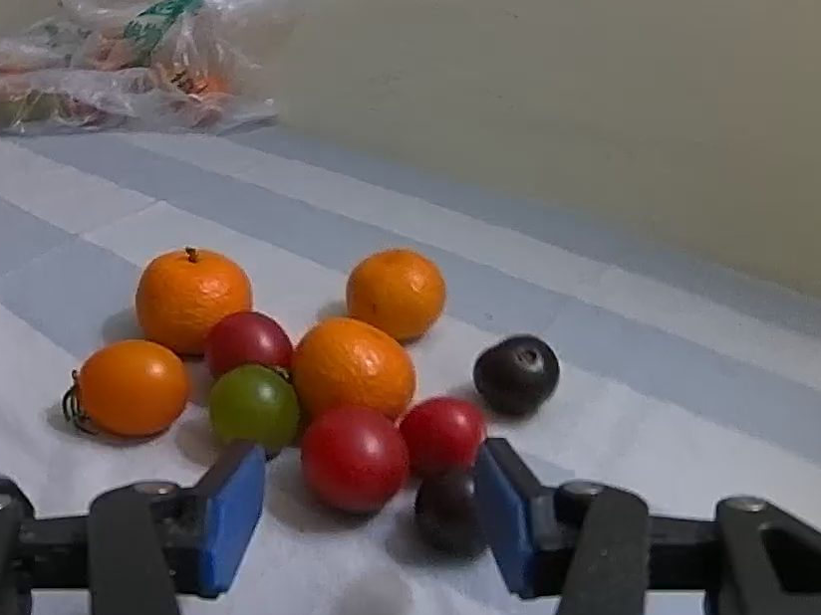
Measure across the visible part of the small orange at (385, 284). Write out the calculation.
Actual size ≈ 3.6 cm
Opposite edges: (354, 269), (441, 313)
Size in the image = sqrt((441 - 354)^2 + (313 - 269)^2) = 97 px
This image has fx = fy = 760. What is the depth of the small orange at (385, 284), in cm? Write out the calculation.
Depth = focal length * actual size / size in the image = 760 * 3.6 / 97 = 28.2 cm
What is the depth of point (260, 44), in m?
0.514
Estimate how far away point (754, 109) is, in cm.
36.7
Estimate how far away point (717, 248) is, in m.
0.406
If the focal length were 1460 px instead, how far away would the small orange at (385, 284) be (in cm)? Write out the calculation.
Depth = focal length * actual size / size in the image = 1460 * 3.6 / 97 = 54.2 cm
